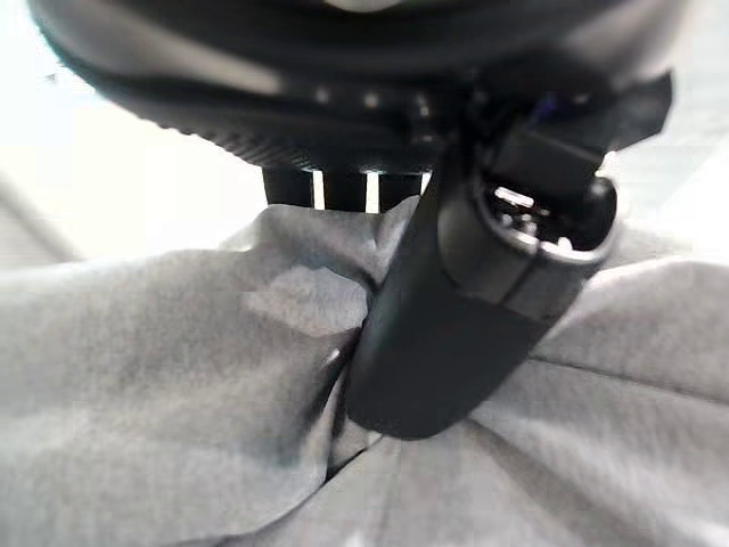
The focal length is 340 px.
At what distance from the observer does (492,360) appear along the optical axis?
64 millimetres

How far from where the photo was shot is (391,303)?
0.215 feet

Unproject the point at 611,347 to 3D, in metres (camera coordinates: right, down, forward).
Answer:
(0.044, 0.012, 0.067)

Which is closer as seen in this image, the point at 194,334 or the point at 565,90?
the point at 565,90

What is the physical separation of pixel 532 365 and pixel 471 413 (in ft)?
0.056

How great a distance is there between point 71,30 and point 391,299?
0.065m

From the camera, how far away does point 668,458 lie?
0.195ft

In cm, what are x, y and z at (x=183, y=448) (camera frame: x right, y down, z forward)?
(-3.8, 3.1, 6.6)

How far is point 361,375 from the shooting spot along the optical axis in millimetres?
75

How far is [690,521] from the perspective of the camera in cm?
5.4

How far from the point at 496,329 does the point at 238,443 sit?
0.055 m

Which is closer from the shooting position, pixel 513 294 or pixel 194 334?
pixel 513 294

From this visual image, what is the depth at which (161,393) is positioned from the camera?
0.071 m

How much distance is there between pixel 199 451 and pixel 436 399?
48mm

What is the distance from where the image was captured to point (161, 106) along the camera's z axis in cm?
6.0

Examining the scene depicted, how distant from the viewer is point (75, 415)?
6.5 centimetres

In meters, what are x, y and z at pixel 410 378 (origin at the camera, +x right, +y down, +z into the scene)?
(0.006, 0.019, 0.071)

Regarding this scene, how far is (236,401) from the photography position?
0.072m

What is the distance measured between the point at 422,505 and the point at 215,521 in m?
0.039
